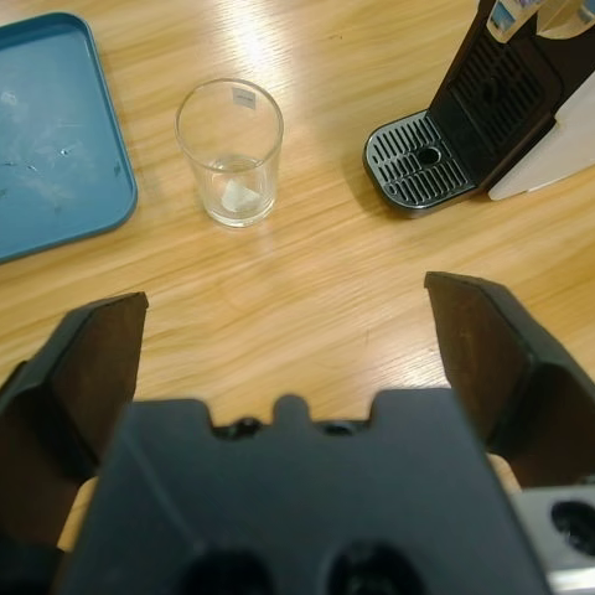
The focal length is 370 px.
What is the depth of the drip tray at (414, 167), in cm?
32.3
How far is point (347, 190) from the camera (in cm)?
33.1
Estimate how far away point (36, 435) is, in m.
0.074
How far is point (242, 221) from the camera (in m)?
0.310
